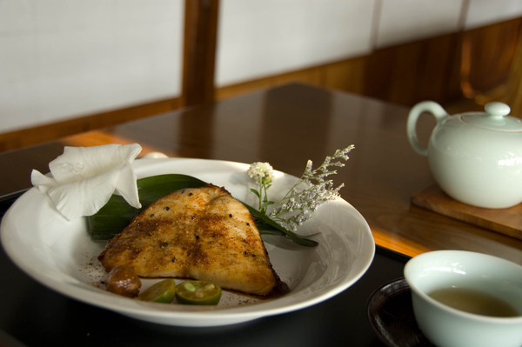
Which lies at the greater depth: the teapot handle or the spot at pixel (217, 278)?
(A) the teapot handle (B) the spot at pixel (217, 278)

A

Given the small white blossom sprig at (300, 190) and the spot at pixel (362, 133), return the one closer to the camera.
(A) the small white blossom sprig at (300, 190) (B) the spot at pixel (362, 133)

A

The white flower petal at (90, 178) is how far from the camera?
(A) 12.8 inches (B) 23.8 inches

B

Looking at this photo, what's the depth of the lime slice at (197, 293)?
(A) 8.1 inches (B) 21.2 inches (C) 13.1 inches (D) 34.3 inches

B

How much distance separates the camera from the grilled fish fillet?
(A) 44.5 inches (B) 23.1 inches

B

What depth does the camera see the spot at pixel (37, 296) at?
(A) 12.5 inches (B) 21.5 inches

B

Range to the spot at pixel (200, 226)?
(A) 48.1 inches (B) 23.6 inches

B

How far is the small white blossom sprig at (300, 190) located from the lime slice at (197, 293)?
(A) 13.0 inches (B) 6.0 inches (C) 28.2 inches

B

